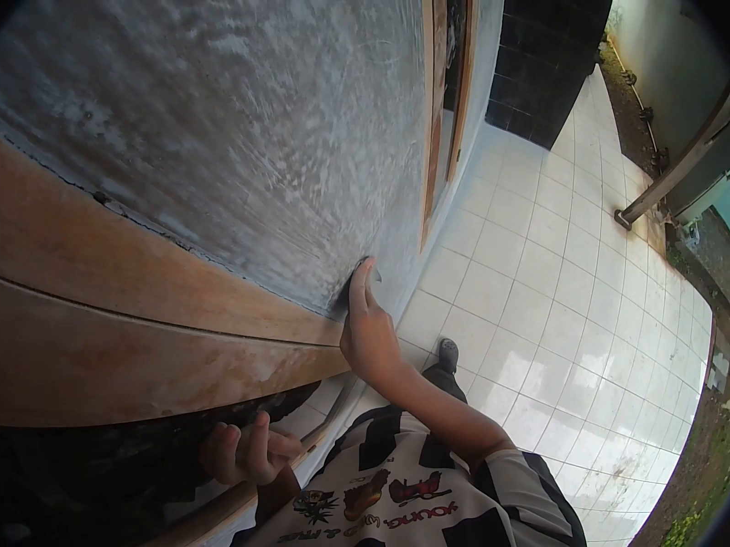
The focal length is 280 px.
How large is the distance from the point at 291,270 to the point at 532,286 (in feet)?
5.523

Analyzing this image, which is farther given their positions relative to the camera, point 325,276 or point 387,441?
point 387,441

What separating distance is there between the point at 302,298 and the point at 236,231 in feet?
0.466

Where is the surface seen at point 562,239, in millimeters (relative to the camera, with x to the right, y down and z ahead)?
(1376, -245, 1591)

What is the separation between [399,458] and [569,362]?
62.81 inches

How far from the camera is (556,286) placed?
4.911 feet

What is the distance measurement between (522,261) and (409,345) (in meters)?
0.877

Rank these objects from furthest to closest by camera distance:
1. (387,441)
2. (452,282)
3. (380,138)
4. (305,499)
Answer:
(452,282)
(387,441)
(305,499)
(380,138)

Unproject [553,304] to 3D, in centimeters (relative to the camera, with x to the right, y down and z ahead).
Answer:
(117.7, 18.6, 145.9)

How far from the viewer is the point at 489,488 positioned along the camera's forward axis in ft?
0.799

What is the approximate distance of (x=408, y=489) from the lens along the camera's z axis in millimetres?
286

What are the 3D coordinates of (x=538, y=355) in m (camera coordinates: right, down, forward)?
(1.035, 0.480, 1.388)

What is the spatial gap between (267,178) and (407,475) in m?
0.402

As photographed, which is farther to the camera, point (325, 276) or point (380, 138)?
point (325, 276)

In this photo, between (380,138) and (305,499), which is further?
(305,499)

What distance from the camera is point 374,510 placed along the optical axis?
227mm

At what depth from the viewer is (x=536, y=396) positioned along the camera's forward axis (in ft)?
4.297

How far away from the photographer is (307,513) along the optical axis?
0.267 metres

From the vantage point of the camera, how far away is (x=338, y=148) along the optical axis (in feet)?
0.686

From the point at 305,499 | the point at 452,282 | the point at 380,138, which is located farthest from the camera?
the point at 452,282

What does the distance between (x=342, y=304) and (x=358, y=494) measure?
279 mm

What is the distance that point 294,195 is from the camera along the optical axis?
0.187 metres

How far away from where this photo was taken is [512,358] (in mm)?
1404
